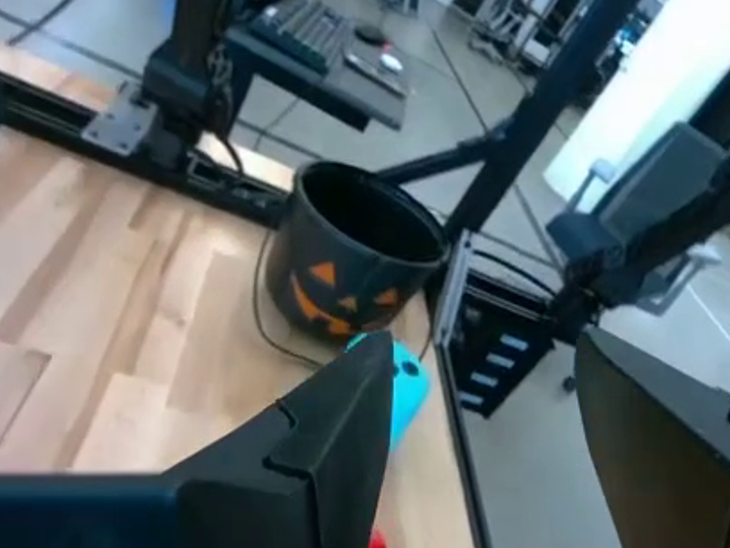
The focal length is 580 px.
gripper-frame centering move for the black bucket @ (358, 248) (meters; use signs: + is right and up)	-0.082, -0.119
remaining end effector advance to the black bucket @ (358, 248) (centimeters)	39.1
